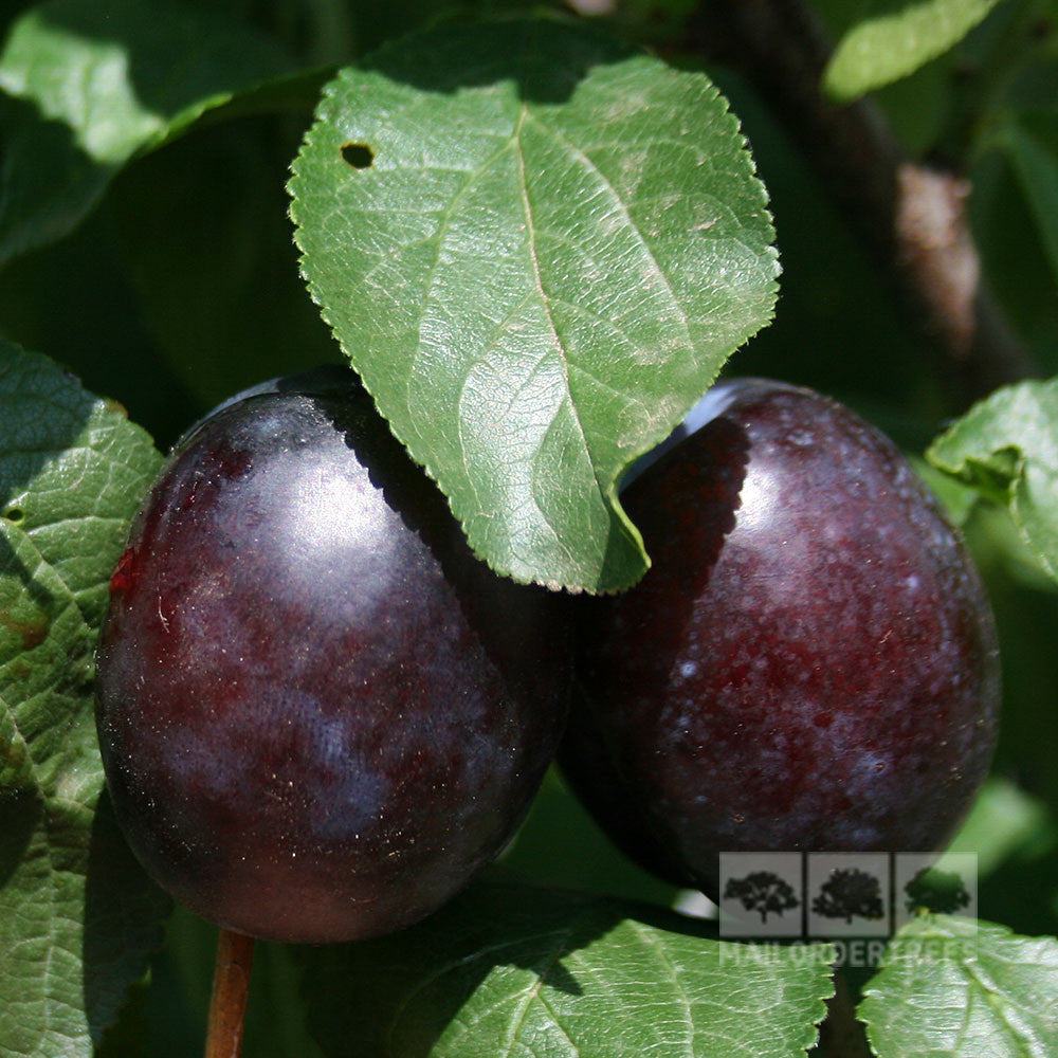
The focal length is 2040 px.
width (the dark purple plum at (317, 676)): 41 millimeters
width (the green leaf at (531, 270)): 42 millimeters
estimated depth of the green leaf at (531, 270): 187 millimeters
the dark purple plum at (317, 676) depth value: 172 millimeters
